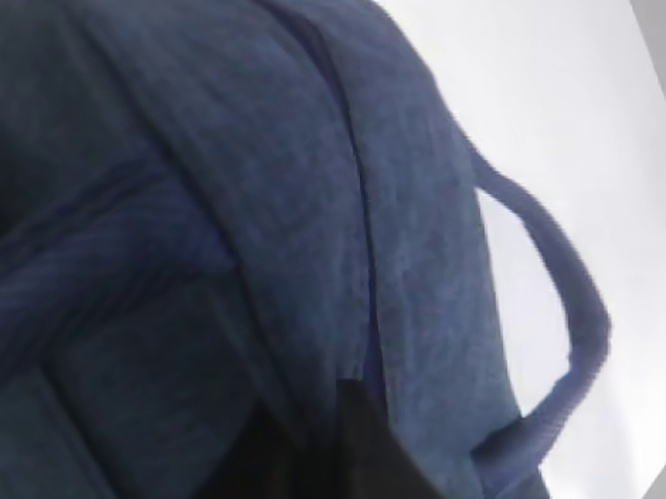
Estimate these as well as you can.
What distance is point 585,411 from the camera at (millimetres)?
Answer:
about 498 mm
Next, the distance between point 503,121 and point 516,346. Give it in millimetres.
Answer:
about 160 mm
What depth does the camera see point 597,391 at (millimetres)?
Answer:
about 512 mm
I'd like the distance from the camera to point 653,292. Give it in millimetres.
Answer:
about 593 mm
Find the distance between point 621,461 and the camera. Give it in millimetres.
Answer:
about 516 mm
